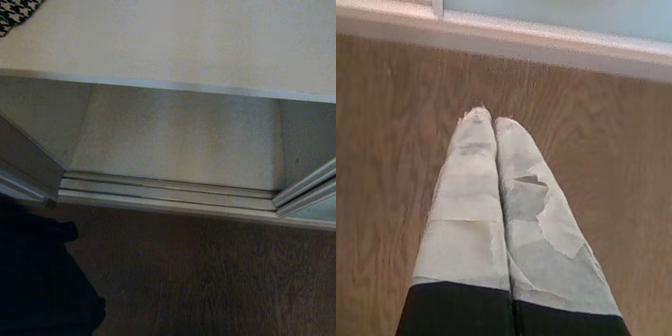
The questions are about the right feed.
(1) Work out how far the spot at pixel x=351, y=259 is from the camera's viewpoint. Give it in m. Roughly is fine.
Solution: 0.61 metres
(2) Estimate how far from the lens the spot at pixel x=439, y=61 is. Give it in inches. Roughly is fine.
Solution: 26 inches
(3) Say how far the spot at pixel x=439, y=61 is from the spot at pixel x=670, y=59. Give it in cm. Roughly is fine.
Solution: 31 centimetres
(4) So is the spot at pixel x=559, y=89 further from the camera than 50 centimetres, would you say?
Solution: Yes
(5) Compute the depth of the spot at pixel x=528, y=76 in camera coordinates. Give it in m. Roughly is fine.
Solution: 0.68 metres
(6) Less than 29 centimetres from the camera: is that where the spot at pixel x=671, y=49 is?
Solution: No
